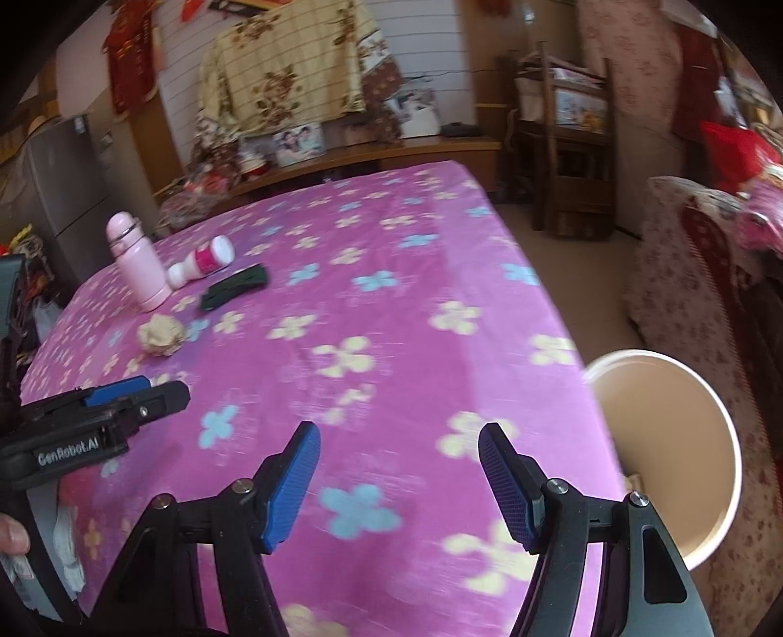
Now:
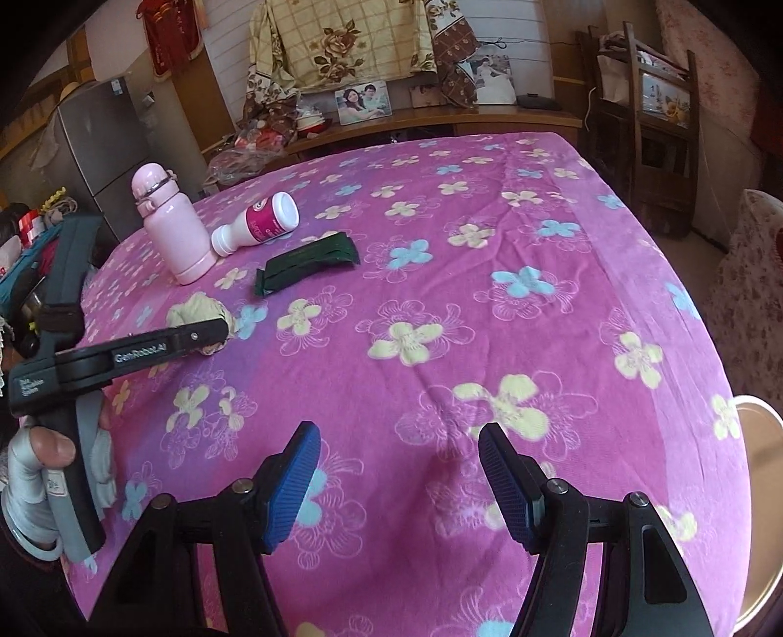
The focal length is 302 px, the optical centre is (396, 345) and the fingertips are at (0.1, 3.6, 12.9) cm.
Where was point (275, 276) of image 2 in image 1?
[213, 297]
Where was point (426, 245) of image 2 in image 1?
[317, 266]
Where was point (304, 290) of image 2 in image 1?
[232, 305]
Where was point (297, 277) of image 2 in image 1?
[229, 297]
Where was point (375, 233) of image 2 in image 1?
[285, 262]
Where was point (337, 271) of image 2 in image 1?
[255, 290]
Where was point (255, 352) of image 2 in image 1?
[199, 347]
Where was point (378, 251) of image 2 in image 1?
[284, 274]
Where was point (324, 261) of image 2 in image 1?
[245, 284]
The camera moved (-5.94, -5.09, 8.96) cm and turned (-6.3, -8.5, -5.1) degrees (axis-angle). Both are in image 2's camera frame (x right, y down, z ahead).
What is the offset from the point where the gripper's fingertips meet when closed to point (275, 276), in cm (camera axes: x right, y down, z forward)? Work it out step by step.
In image 1: (213, 297)
Lens distortion: too large to triangulate
Estimated depth ≈ 23.2 cm
Right of the camera ≈ -10.1 cm
Down from the camera ≈ -5.8 cm
Offset = (right, down, depth) - fingertips = (-10.1, -5.8, 23.2) - (0.1, 3.6, 12.9) = (-10.2, -9.4, 10.3) cm
Between the fingers? no
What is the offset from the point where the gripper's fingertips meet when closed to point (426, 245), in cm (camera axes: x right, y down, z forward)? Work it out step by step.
In image 1: (317, 266)
Lens distortion: too large to triangulate
Estimated depth ≈ 24.3 cm
Right of the camera ≈ 2.5 cm
Down from the camera ≈ -8.5 cm
Offset = (right, down, depth) - fingertips = (2.5, -8.5, 24.3) - (0.1, 3.6, 12.9) = (2.4, -12.1, 11.4) cm
Between the fingers? no
